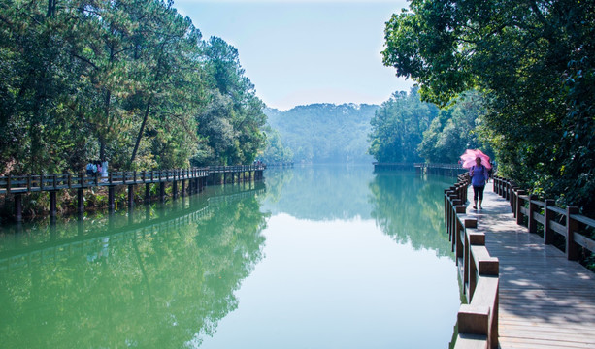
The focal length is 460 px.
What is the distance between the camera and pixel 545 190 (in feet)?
37.0

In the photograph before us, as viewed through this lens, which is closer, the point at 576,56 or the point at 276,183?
the point at 576,56

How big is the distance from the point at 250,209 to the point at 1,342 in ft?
70.3

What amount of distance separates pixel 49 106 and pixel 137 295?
1401 centimetres

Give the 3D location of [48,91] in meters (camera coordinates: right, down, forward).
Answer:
(-11.37, -3.78, 20.89)

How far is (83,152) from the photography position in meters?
25.8

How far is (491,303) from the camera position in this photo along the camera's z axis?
11.8 ft

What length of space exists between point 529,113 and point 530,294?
879 centimetres

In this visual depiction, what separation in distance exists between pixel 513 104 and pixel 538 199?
4.02 m

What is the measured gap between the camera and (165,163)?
35.4m

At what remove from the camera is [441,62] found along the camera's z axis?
1673 cm

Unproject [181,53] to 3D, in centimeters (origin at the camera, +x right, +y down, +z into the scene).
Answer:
(-789, -819, 3106)

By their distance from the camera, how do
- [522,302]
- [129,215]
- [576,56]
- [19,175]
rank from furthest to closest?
[129,215] → [19,175] → [576,56] → [522,302]

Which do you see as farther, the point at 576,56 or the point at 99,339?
the point at 576,56

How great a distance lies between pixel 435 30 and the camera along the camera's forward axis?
56.1 ft

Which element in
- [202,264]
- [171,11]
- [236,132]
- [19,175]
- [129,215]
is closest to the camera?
[202,264]

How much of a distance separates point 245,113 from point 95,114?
36033 millimetres

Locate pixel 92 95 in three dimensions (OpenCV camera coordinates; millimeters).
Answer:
(-10411, -4021, 23297)

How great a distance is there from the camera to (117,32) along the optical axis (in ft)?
91.6

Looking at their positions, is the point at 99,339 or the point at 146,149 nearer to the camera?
the point at 99,339

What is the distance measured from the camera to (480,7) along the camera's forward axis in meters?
15.6

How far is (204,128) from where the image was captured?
155 feet

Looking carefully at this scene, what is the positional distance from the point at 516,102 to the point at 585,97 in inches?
226
